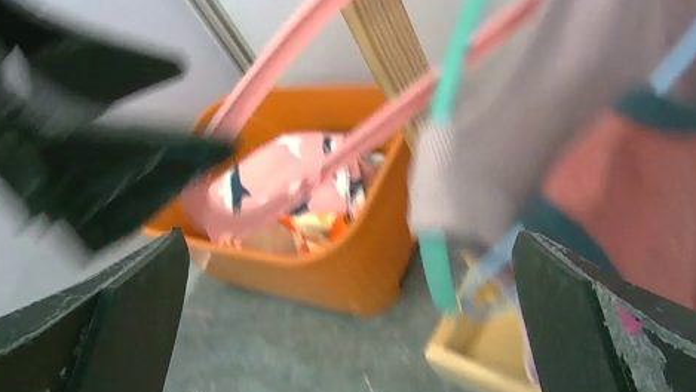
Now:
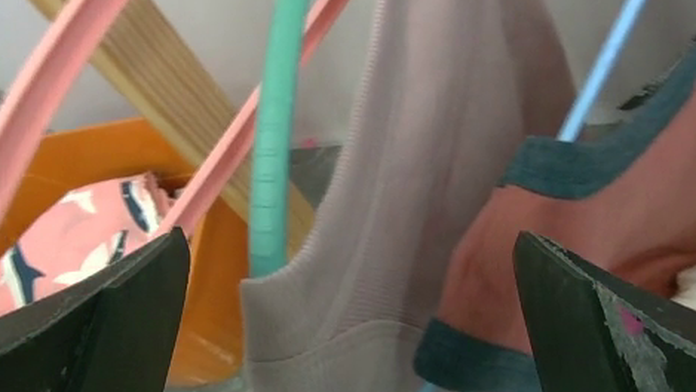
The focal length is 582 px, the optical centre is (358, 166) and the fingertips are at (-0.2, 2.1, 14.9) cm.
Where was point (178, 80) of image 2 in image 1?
[397, 40]
